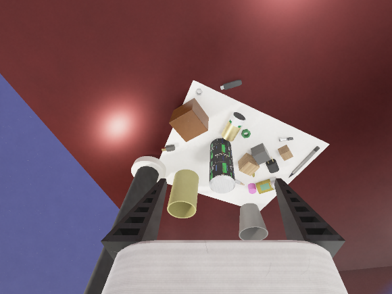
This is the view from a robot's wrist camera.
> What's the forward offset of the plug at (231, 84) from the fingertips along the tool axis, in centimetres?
27.9 cm
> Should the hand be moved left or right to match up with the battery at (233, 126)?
right
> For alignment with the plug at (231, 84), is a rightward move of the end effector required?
yes
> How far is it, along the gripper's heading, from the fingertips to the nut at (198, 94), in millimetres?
279 mm
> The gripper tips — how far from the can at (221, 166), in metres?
0.236 m
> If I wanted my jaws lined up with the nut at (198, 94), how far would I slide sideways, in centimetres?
4.0 cm to the left
